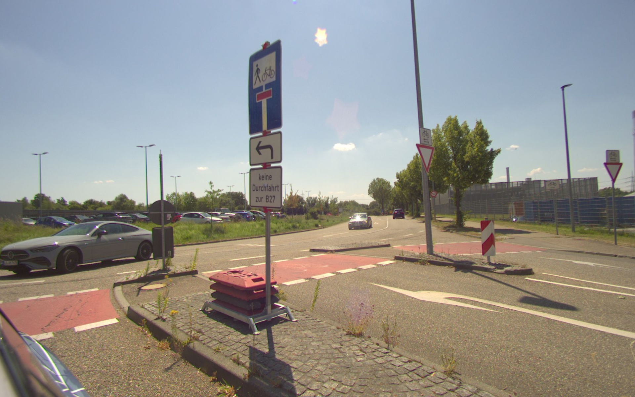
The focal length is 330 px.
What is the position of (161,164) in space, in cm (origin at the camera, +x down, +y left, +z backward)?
(-76, 366, -798)

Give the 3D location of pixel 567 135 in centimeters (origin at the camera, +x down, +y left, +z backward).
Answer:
(-314, -1336, -1733)

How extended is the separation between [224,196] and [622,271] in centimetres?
2324

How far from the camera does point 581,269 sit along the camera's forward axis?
705 cm

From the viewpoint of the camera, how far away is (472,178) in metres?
21.3

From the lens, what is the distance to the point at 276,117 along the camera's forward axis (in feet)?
11.1

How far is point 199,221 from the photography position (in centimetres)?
2872

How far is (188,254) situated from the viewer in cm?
1386

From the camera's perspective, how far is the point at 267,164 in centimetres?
344

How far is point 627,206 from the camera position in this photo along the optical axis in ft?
105

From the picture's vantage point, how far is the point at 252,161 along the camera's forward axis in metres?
3.79

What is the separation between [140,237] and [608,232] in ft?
67.8

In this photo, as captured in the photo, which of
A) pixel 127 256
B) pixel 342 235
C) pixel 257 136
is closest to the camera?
pixel 257 136

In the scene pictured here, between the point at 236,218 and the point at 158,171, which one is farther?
the point at 236,218

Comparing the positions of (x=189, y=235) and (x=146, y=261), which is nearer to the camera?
(x=146, y=261)

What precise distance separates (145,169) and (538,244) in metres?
43.0

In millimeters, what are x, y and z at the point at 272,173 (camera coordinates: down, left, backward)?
(-240, 411, -3373)

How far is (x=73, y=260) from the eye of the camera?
368 inches

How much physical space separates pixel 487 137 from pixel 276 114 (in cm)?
2144

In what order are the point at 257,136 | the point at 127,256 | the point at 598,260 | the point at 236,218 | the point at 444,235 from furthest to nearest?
the point at 236,218, the point at 444,235, the point at 127,256, the point at 598,260, the point at 257,136

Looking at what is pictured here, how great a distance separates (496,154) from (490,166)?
2.62 ft

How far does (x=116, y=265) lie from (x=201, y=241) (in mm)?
11949

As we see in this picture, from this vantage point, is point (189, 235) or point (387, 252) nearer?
point (387, 252)
